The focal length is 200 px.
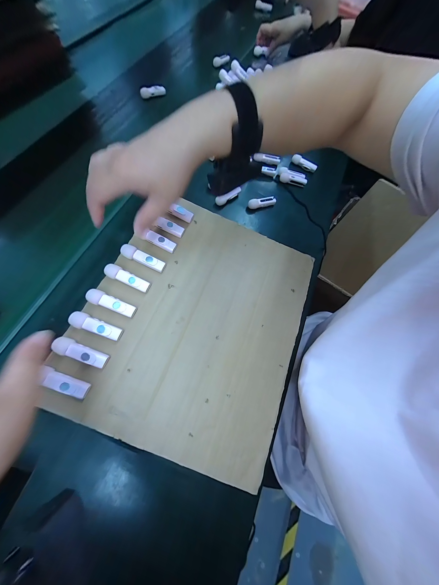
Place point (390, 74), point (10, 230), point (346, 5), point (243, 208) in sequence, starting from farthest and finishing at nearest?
point (346, 5) > point (10, 230) > point (243, 208) > point (390, 74)

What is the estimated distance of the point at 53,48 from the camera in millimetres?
503

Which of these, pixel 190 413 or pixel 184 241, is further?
pixel 184 241

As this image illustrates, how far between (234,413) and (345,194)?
0.795 meters

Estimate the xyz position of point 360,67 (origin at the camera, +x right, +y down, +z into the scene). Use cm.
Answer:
(14.6, -23.2, 20.3)

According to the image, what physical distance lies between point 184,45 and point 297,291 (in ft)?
3.702

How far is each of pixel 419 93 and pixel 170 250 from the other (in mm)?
310

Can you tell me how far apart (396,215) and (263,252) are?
1.671 ft

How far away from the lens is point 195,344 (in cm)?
27.7

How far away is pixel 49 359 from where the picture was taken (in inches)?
9.22

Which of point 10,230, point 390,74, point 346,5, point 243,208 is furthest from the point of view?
point 346,5

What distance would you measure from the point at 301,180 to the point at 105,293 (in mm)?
481

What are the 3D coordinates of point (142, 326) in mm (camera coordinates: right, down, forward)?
(-107, 47, 273)

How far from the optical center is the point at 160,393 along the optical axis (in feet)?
0.817

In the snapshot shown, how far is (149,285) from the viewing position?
0.283 metres

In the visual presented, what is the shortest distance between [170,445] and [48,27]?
3.103 ft

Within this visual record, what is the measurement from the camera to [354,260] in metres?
0.709

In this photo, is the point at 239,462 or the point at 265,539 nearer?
the point at 239,462

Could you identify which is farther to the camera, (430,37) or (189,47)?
(189,47)

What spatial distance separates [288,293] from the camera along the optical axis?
325mm

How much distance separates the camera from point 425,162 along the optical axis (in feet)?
0.625

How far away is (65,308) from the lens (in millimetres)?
304

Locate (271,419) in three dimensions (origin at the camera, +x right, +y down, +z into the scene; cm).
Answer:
(6.9, 16.8, 26.1)
